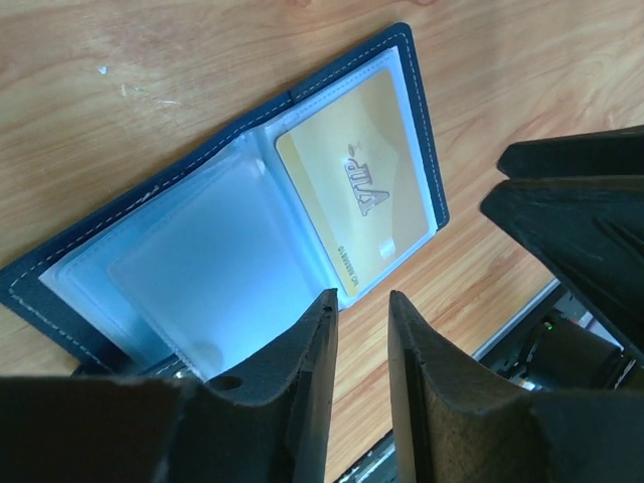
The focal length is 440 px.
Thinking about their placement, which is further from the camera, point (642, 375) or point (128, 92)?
point (642, 375)

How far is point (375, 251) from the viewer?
7.77 inches

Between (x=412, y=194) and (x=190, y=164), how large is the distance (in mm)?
100

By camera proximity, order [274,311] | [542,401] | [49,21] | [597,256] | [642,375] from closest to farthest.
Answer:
[542,401], [49,21], [597,256], [274,311], [642,375]

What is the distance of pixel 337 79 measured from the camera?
0.154 m

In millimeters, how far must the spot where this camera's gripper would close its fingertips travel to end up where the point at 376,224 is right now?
51

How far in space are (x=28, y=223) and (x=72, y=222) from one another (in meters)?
0.010

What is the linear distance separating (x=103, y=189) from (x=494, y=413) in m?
0.126

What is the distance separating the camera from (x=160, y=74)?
12.8 cm

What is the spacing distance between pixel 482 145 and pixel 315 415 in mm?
195

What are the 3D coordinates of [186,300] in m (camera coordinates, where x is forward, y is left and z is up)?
(0.143, 0.043, -0.019)

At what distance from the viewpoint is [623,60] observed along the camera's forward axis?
11.38 inches

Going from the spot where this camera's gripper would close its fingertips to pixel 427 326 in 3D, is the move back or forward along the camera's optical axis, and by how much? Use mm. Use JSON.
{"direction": "back", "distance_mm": 43}

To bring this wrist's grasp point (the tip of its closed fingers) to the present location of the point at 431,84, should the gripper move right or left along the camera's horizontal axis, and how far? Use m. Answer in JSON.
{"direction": "right", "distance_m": 0.035}

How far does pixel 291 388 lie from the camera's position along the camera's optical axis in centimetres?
6.8

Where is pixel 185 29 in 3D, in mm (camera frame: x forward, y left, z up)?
(127, 38, 60)

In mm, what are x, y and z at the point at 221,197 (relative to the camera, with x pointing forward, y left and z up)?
(138, 31, 14)

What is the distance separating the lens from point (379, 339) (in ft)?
0.796

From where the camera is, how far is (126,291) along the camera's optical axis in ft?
0.435

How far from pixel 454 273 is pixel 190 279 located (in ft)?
0.568

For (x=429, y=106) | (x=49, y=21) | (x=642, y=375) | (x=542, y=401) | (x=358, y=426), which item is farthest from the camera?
(x=642, y=375)

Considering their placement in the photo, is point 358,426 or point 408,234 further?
point 358,426

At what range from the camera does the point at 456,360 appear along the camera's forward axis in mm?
84

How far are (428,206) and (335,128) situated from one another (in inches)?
2.82

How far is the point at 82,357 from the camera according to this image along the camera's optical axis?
14.0 cm

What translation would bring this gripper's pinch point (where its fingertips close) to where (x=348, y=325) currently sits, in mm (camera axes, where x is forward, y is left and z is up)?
(73, 0, -24)

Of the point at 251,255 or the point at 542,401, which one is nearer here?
the point at 542,401
